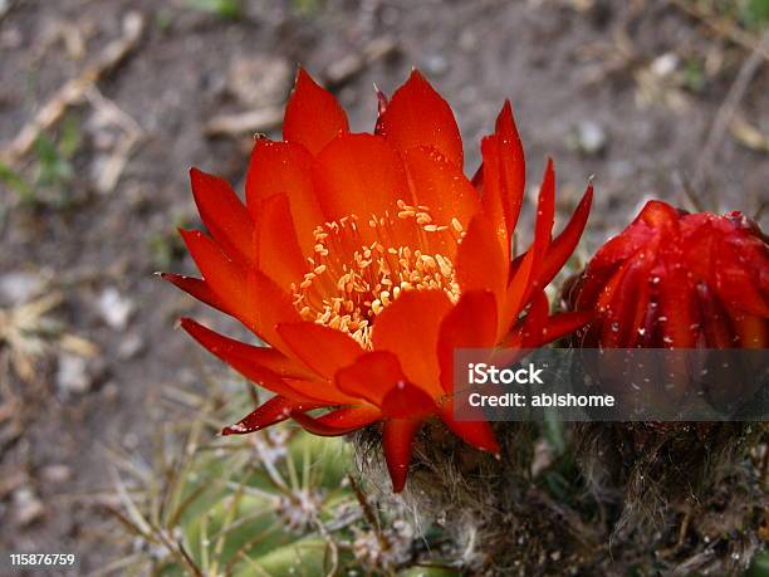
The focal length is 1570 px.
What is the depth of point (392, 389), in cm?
22.6
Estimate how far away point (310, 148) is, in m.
0.266
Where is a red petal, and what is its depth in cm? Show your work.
Location: (507, 167)
Endpoints: (505, 101), (510, 236)
Span in the image = √((510 − 505)² + (236 − 101)²) = 135 px
Physical span ≈ 2.1 cm
Distance = focal length × physical span ÷ span in the image = 1570 × 2.1 ÷ 135 = 24.4 cm
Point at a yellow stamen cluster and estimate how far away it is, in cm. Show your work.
Location: (372, 270)
Endpoints: (294, 304), (464, 231)
Span in the image = √((464 − 294)² + (304 − 231)²) = 185 px
Physical span ≈ 3.2 cm
Distance = focal length × physical span ÷ span in the image = 1570 × 3.2 ÷ 185 = 27.2 cm
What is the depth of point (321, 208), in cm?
26.8
